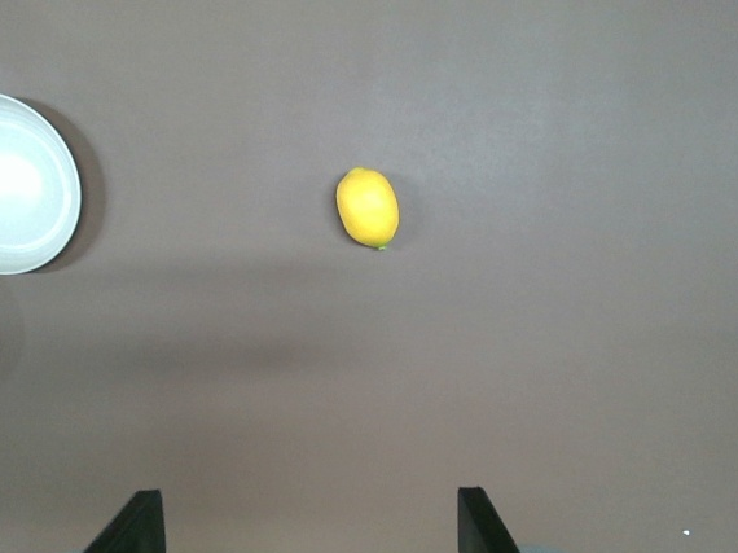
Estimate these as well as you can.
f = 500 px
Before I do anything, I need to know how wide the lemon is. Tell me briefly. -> Probably around 6.6cm.
